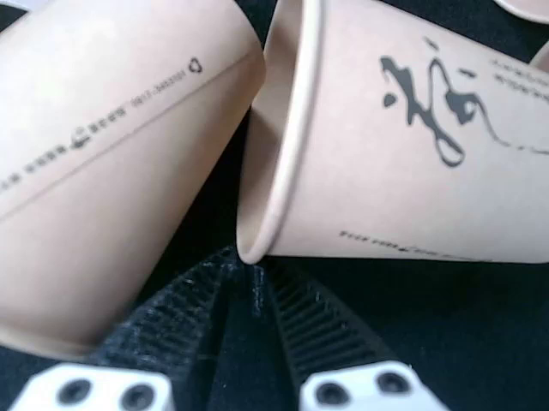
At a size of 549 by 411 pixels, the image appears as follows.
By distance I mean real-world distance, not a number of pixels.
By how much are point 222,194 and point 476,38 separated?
11.1cm

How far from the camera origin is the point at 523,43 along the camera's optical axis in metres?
0.15

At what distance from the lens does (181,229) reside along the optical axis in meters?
0.14

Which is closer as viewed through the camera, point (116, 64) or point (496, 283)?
point (116, 64)

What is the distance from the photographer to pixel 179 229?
0.450ft

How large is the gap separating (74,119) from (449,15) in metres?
0.14

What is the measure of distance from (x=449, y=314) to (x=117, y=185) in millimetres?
120

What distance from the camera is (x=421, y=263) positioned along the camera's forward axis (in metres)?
0.14

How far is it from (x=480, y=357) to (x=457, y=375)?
0.035ft

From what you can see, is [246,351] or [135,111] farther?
[246,351]

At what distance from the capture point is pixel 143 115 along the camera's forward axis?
0.265 feet

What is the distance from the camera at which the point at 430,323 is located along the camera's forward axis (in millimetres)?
139

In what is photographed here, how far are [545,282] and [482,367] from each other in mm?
39

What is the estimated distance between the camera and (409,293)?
139mm

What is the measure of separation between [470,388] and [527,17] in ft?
0.45

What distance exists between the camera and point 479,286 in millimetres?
140

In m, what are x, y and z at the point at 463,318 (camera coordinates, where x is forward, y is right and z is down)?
(0.139, 0.069, 0.042)

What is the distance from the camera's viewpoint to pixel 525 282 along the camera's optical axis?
0.463ft

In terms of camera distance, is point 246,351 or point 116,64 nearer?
point 116,64

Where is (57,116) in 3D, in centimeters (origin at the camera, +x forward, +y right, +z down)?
(7.5, -4.1, -1.6)

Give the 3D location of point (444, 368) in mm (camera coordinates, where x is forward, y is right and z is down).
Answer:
(139, 62, 60)
